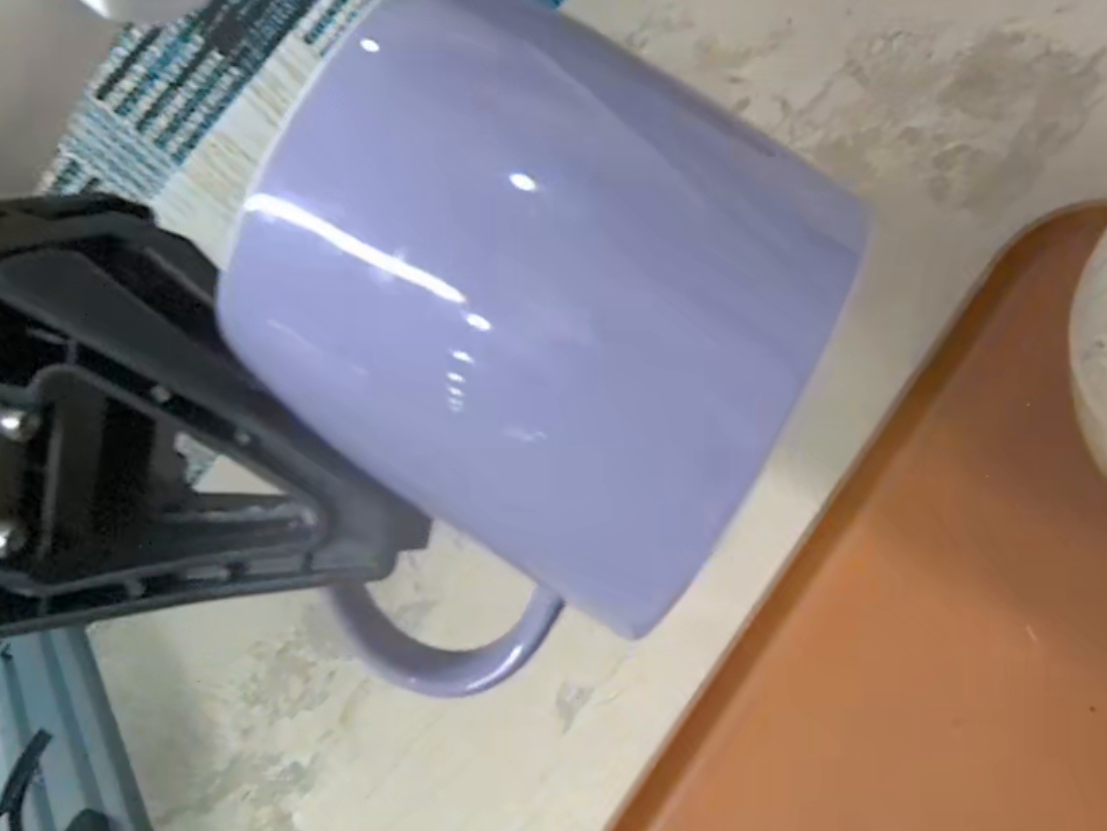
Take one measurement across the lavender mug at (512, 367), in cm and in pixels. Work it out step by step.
Physical size ≈ 8.7 cm
Opposite edges: (244, 205), (739, 504)
Apparent size = √((739 - 244)² + (504 - 205)²) = 578 px
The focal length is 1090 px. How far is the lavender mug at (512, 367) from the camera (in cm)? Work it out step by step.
Depth = focal length × physical size / apparent size = 1090 × 8.7 / 578 = 16.4 cm
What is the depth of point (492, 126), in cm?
16.5
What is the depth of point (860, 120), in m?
0.481
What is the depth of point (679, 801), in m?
0.350
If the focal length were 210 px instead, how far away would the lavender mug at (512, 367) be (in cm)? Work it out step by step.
Depth = focal length × physical size / apparent size = 210 × 8.7 / 578 = 3.2 cm
